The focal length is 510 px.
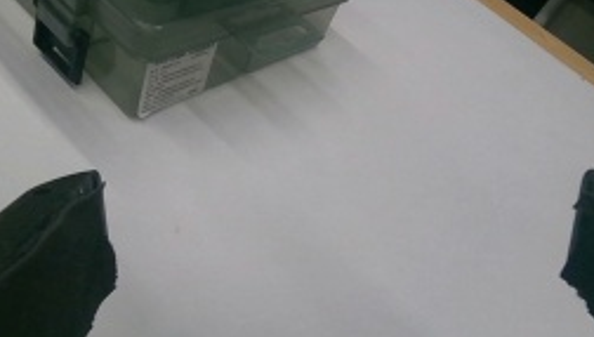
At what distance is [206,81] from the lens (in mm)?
220

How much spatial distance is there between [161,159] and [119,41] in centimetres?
4.6

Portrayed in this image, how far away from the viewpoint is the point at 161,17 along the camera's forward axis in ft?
0.573

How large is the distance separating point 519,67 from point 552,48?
0.422ft

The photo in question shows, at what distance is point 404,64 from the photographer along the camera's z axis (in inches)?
12.13

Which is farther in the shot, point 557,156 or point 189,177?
point 557,156

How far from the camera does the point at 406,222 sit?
222 millimetres

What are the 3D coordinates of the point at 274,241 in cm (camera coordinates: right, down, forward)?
(-0.8, 2.7, 19.1)

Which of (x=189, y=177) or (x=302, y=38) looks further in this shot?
(x=302, y=38)

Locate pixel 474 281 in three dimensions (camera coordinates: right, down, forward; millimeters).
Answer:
(74, 47, 214)

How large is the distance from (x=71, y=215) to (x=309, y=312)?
4.56 inches

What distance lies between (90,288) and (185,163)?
0.391ft

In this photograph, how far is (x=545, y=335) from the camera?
0.689 feet

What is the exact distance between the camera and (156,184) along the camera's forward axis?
0.614ft

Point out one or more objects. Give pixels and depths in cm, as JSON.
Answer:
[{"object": "small white sticker", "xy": [177, 78], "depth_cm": 20.0}]

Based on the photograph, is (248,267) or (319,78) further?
(319,78)

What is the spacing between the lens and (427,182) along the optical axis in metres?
0.245

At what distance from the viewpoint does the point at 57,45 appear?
0.193 metres
